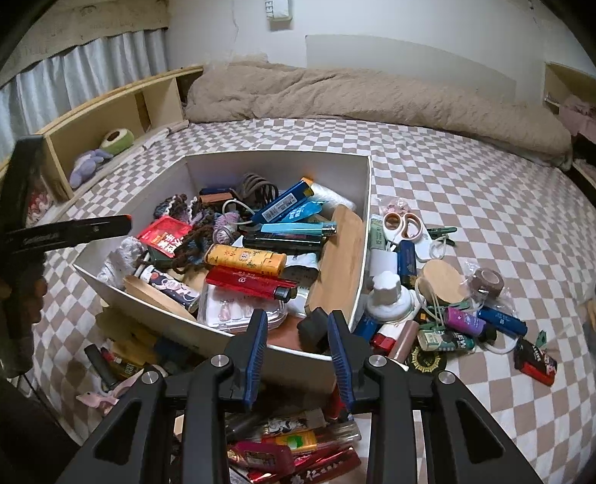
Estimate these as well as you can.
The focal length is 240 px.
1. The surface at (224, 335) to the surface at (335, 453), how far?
about 0.139 m
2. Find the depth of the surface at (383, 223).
about 0.335 m
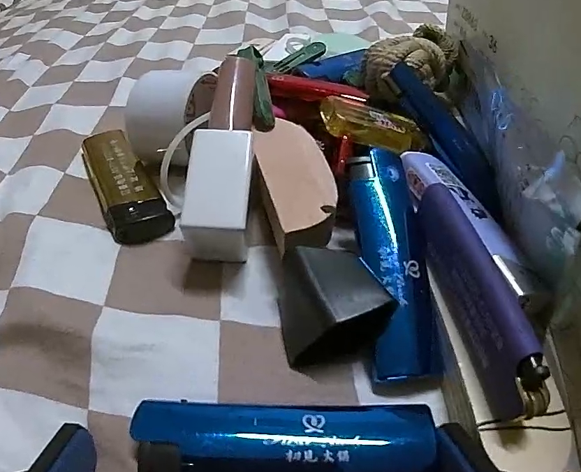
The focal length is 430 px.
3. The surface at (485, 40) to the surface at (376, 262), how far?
about 0.143 m
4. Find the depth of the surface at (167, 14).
about 0.382 m
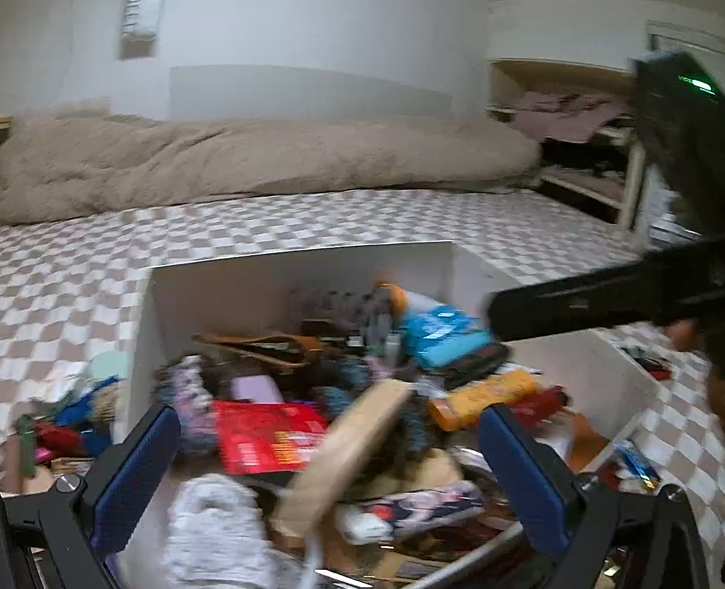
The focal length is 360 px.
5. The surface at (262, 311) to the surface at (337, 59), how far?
about 1.212 m
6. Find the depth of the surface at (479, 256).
about 0.346 m
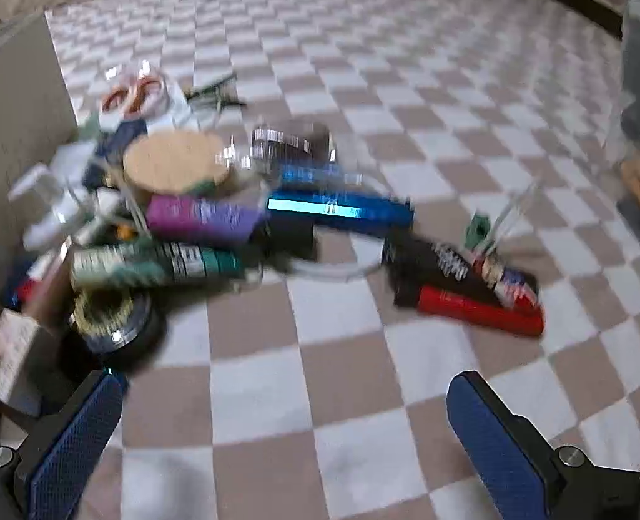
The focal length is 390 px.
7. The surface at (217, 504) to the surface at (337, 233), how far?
about 0.146 m
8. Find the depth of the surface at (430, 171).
about 0.247 m
